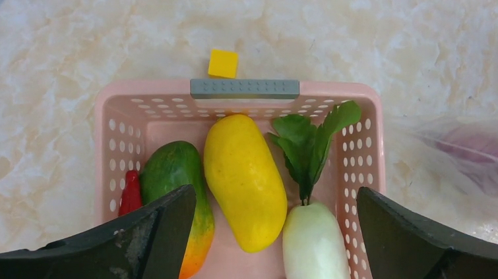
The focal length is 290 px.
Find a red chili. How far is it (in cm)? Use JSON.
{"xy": [132, 202], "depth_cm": 21.5}
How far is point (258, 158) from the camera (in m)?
0.238
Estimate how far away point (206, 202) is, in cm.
24.6
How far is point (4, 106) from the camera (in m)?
0.265
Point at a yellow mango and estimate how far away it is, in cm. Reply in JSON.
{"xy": [243, 177], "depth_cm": 23.2}
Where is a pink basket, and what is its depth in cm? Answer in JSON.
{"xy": [149, 113], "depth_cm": 24.6}
